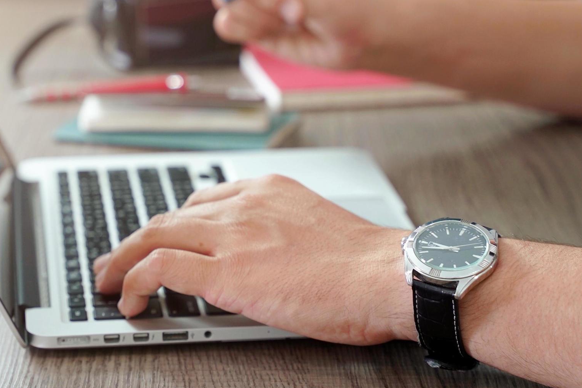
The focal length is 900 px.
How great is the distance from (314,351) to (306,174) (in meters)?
0.26

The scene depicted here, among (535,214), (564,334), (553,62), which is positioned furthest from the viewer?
(553,62)

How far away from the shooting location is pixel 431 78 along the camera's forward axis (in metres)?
1.02

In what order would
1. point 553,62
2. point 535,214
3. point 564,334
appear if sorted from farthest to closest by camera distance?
1. point 553,62
2. point 535,214
3. point 564,334

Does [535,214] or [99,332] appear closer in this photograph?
[99,332]

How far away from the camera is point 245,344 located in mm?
615

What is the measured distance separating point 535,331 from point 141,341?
250mm

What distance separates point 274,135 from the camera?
3.04ft

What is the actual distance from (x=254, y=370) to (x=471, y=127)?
50 cm

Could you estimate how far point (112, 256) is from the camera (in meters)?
0.62

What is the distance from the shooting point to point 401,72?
1019 mm

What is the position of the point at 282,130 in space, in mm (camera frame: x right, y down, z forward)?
(-9, -67, 945)

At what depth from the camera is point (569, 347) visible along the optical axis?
0.57 m

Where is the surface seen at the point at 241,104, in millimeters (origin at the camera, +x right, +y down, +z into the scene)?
(-51, -93, 931)

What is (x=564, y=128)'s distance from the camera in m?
1.01

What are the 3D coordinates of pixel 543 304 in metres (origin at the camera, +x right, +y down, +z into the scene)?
(0.15, 0.07, 0.58)

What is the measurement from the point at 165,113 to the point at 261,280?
370 mm

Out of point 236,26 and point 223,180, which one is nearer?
point 223,180

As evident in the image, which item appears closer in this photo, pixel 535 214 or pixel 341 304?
pixel 341 304

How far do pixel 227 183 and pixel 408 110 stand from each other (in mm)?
394

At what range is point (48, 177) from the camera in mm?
806

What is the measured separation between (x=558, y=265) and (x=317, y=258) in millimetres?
154

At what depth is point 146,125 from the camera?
3.02ft
